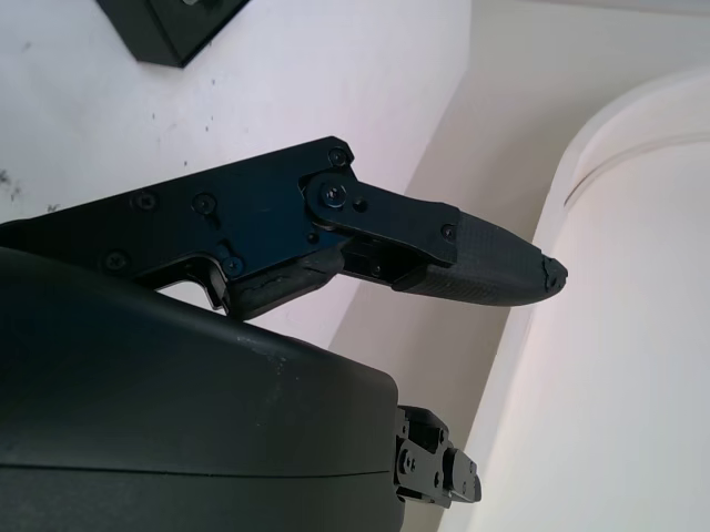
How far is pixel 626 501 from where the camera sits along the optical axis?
2.075 ft

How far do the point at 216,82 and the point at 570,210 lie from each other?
77.8 cm

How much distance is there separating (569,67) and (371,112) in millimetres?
668

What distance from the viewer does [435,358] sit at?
79.5 cm

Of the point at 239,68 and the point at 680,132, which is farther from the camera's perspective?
the point at 680,132

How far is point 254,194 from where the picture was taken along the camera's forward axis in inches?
3.24

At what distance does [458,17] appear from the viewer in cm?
79.4

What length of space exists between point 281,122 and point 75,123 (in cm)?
19.7

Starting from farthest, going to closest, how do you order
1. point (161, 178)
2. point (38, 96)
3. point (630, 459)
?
point (630, 459), point (161, 178), point (38, 96)

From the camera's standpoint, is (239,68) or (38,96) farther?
(239,68)

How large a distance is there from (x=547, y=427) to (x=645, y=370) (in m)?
0.183

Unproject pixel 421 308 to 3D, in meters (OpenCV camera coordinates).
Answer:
(0.108, 0.080, 0.835)

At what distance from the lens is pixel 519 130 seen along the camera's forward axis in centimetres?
97.3

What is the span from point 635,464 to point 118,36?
31.63 inches

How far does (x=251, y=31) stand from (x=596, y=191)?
0.797m

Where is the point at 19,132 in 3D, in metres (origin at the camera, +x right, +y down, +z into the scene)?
(-0.176, -0.069, 0.221)

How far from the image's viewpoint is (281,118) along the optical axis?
411mm

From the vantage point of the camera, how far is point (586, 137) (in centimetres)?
82.4

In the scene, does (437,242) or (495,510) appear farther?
(495,510)

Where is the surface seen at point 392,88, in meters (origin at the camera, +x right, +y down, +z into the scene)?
(0.040, -0.258, 0.626)

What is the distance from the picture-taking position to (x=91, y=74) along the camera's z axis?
9.52 inches

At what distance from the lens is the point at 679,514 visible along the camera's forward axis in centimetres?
60.6

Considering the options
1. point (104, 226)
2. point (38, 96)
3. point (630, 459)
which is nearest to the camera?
point (104, 226)
